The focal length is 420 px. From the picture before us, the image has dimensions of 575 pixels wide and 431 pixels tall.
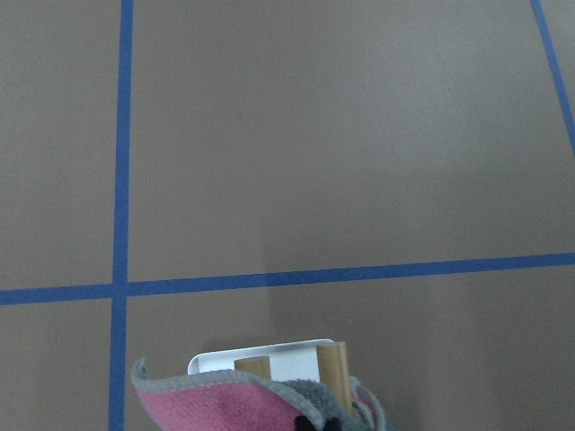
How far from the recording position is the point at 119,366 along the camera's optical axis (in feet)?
0.993

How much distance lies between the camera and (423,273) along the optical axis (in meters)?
0.357

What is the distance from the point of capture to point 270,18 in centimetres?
40.1

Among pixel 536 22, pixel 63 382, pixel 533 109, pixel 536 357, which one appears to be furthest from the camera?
pixel 536 22

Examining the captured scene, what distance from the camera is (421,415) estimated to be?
1.075 ft

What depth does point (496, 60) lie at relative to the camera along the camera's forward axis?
1.407ft

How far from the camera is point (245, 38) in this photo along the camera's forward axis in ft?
1.289

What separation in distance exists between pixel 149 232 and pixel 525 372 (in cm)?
33.2

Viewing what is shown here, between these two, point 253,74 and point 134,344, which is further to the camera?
point 253,74

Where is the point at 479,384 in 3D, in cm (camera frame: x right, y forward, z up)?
(15.7, 34.1, -13.7)

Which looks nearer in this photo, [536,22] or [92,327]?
[92,327]

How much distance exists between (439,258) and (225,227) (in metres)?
0.186

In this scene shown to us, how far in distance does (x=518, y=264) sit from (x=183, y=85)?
337mm

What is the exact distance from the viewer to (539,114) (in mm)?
419

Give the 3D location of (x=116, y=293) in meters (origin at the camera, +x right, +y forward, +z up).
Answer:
(-0.130, 0.318, -0.057)

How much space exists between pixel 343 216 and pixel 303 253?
0.159 ft

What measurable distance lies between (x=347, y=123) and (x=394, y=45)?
103 mm

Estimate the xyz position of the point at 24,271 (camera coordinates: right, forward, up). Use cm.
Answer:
(-19.5, 30.9, -4.0)

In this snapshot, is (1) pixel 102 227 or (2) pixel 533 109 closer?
(1) pixel 102 227

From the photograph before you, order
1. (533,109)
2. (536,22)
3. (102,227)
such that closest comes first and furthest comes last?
1. (102,227)
2. (533,109)
3. (536,22)

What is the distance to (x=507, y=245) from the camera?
14.71 inches

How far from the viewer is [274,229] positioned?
349mm

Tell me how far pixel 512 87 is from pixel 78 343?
1.499 feet
